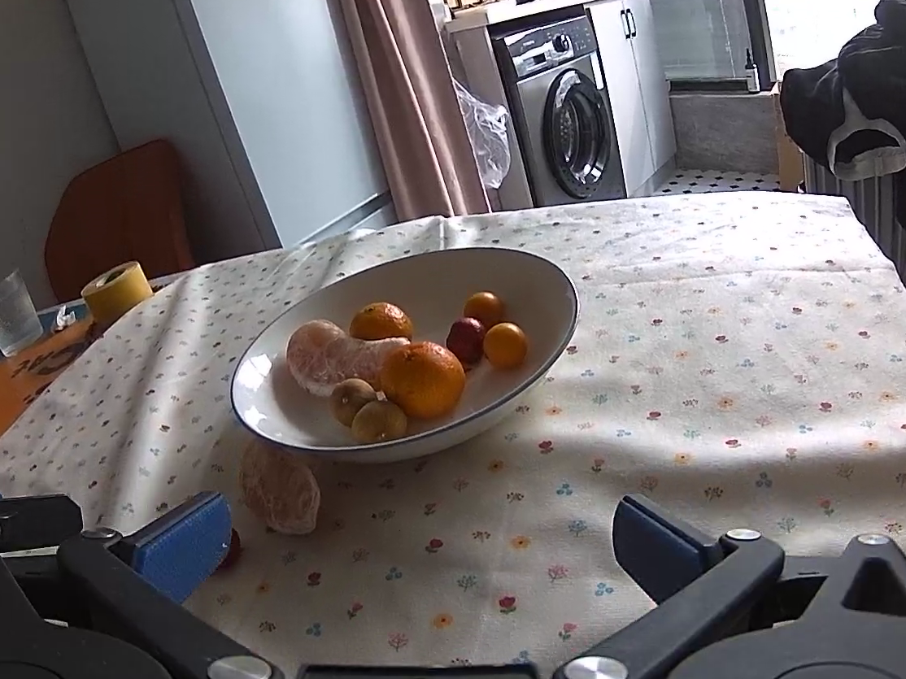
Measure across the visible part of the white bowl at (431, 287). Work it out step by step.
Real size ≈ 19.7 cm
Edges: (237, 415), (576, 302)
Size in the image = √((576 - 237)² + (415 - 302)²) = 357 px
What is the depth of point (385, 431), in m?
0.303
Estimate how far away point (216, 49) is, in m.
0.987
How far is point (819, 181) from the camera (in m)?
1.006
